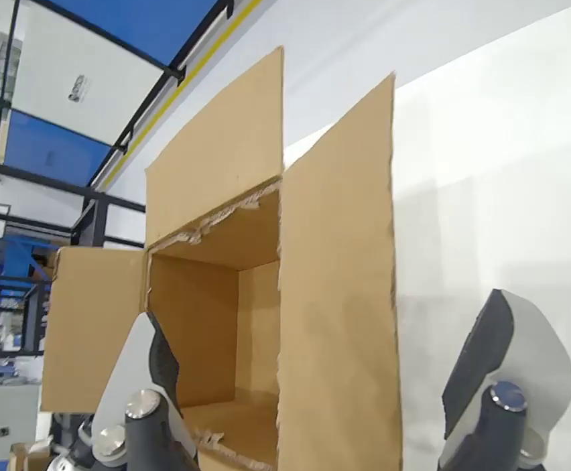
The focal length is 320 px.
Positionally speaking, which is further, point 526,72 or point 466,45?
point 466,45

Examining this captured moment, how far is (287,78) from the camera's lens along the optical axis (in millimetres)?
1788

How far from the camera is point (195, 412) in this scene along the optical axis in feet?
1.424

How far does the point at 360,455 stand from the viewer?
0.141 m

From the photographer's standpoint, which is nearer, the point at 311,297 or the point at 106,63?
the point at 311,297

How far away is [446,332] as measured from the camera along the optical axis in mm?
293

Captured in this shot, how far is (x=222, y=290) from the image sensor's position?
53.3 cm

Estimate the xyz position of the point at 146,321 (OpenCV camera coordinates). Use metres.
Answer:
(-0.046, 0.030, 0.111)

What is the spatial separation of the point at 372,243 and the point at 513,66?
28.4 centimetres

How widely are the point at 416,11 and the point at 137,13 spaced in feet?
6.212

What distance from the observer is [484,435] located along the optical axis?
0.196 feet

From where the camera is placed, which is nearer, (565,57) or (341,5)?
(565,57)

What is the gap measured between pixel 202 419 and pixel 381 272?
0.364 metres

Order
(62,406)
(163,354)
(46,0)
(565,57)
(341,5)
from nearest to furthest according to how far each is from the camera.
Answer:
(163,354) → (565,57) → (62,406) → (341,5) → (46,0)

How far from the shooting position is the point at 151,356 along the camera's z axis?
0.099 metres

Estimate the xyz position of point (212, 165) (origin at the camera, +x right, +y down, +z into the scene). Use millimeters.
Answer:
(-75, -68, 357)

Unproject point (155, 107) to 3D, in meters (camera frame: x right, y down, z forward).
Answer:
(-1.111, -1.072, 3.068)

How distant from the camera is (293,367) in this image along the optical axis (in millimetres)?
197

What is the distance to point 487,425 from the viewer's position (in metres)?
0.061

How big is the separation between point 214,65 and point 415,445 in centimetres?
268.3

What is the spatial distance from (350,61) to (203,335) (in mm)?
1356

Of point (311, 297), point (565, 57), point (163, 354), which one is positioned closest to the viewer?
point (163, 354)

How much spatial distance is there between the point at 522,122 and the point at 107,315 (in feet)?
1.753
